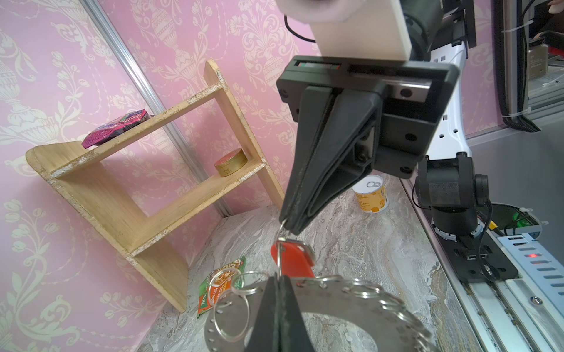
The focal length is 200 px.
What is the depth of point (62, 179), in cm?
39.6
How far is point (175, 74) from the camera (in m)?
0.702
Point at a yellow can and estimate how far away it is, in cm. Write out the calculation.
Position in the image: (371, 196)
Edge pixels: (357, 200), (385, 189)
Apparent size = √((385 - 357)² + (200 - 189)²) = 30 px
Real size ≈ 7.2 cm
Depth = focal length × real size / apparent size = 200 × 7.2 / 30 = 48.0 cm
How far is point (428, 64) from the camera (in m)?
0.103
